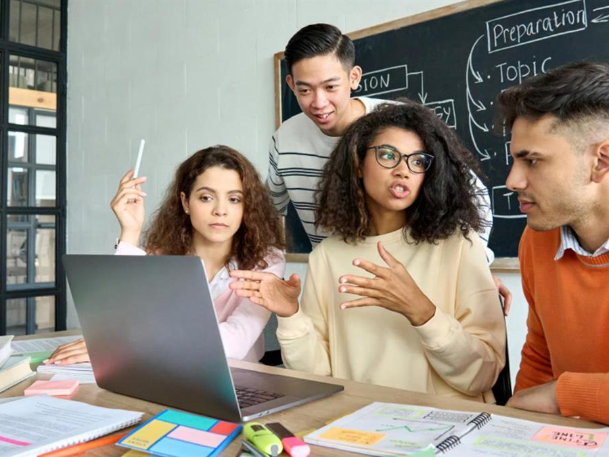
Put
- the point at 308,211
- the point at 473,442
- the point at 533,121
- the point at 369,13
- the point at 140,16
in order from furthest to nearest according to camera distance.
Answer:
the point at 140,16 → the point at 369,13 → the point at 308,211 → the point at 533,121 → the point at 473,442

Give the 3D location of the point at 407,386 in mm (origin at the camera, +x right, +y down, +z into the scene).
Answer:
(230, 353, 1369)

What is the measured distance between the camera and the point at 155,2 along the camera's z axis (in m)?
3.82

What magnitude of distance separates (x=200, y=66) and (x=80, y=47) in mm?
1429

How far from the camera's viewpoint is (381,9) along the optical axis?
2.65m

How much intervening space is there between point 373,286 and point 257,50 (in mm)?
2301

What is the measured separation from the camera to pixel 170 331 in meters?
0.91

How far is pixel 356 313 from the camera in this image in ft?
4.74

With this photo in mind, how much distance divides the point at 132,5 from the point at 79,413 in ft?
11.8

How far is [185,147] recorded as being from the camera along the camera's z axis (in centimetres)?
358

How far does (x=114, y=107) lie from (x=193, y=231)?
2.55 meters

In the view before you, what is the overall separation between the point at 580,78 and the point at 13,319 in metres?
4.21

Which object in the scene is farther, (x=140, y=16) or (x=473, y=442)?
(x=140, y=16)

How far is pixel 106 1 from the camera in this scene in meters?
4.23

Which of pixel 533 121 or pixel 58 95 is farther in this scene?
pixel 58 95

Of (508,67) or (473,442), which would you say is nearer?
(473,442)

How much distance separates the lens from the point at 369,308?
1.43 meters

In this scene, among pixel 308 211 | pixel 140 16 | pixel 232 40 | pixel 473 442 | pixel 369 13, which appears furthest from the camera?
pixel 140 16

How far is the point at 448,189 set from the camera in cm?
146

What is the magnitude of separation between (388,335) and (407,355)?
0.20 ft

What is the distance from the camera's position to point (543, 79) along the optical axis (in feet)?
3.85

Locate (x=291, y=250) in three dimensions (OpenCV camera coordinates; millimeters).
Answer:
(-61, 110, 3009)

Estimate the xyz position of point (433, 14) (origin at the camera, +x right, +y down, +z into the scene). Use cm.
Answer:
(52, -86, 246)
